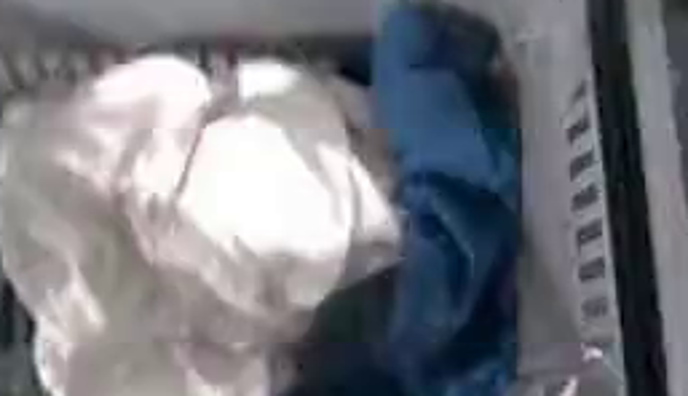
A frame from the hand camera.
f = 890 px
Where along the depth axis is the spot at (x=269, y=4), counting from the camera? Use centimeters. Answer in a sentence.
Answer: In camera coordinates, the spot at (x=269, y=4) has a depth of 39.1 cm.
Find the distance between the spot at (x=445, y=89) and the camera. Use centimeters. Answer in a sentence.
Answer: In this image, the depth of the spot at (x=445, y=89) is roughly 37.1 cm.
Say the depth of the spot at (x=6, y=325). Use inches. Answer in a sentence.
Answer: In this image, the depth of the spot at (x=6, y=325) is roughly 16.4 in.
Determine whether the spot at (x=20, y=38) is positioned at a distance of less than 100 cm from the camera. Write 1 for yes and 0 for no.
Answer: 1
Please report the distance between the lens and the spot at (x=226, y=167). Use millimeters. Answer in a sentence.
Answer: From the viewpoint of this photo, the spot at (x=226, y=167) is 367 mm away.
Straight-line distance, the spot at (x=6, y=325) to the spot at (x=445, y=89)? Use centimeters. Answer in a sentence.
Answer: The Euclidean distance from the spot at (x=6, y=325) to the spot at (x=445, y=89) measures 22.9 cm.
